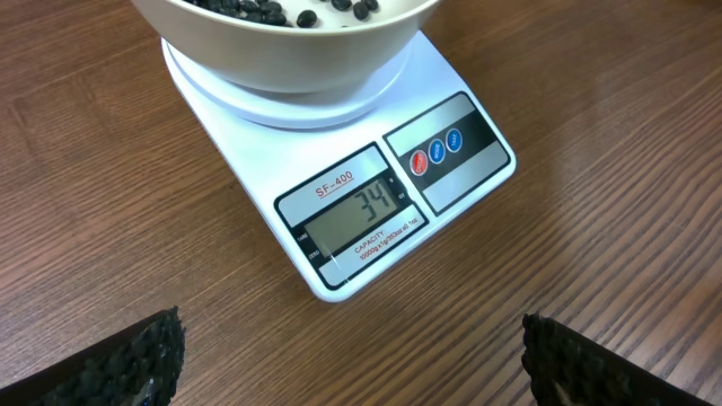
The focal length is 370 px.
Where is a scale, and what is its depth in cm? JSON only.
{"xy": [364, 159], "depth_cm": 20.5}
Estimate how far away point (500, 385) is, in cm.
20.4
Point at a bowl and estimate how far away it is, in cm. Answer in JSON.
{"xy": [284, 60], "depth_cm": 13.8}
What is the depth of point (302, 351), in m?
0.189
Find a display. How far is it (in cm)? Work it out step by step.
Pixel: (369, 204)
Edge pixels: (315, 242), (388, 192)
Apparent size = √((388 - 315)² + (242 - 192)²) = 88 px
Real size ≈ 4.9 cm
Depth = focal length × real size / apparent size = 370 × 4.9 / 88 = 20.6 cm
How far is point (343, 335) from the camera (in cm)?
19.6
